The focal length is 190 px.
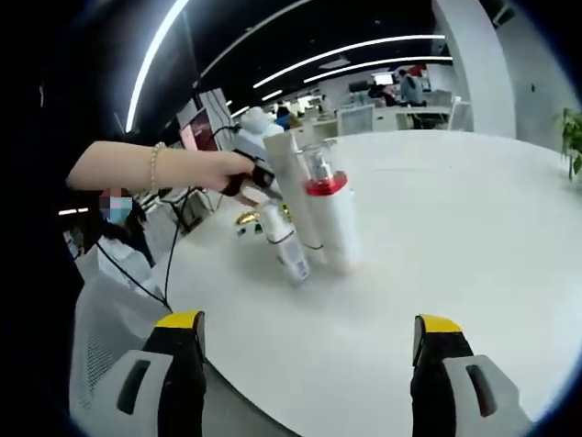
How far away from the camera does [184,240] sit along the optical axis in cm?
56.2

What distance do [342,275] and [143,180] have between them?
0.31 meters

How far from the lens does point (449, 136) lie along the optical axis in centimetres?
59.8

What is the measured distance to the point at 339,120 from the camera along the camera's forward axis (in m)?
1.59

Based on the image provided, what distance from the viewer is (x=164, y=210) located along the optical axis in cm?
156.8

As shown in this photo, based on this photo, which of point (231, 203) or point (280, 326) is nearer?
point (280, 326)

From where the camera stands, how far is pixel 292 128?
2.79 meters

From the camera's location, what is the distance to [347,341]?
165 mm

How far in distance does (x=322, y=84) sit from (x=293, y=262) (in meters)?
5.79

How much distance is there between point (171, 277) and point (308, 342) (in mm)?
383

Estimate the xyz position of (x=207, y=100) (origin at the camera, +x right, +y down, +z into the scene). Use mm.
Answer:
(-2086, -2888, 3764)

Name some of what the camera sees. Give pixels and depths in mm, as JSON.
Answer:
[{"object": "small leaning bottle", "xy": [283, 247], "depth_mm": 219}, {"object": "tall white tube", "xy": [295, 190], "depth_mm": 223}, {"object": "pump bottle", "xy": [329, 218], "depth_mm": 200}]

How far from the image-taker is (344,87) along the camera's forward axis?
14.349 feet

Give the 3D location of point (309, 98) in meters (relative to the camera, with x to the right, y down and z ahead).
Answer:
(0.487, -3.422, 4.734)

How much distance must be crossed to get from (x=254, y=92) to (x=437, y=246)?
5848mm

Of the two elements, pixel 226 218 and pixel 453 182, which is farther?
pixel 226 218

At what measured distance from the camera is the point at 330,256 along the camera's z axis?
237mm

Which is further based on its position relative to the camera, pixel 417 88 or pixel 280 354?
pixel 417 88
